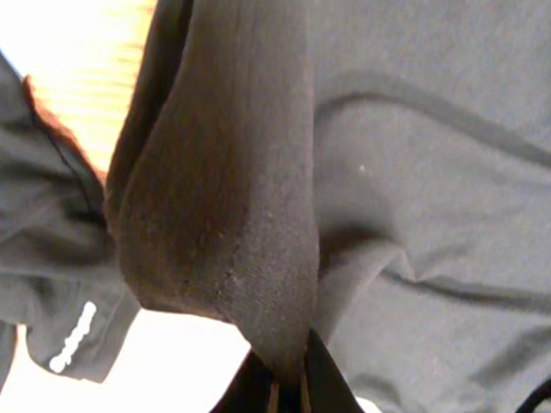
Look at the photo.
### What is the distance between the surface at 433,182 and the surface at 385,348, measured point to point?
0.14 m

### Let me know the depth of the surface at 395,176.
0.26 m

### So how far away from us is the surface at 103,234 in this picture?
0.23 m

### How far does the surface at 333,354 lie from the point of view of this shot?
0.30 m

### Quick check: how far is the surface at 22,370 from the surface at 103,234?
0.16 m

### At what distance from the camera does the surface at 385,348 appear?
0.30 m

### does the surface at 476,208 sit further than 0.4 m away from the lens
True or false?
False

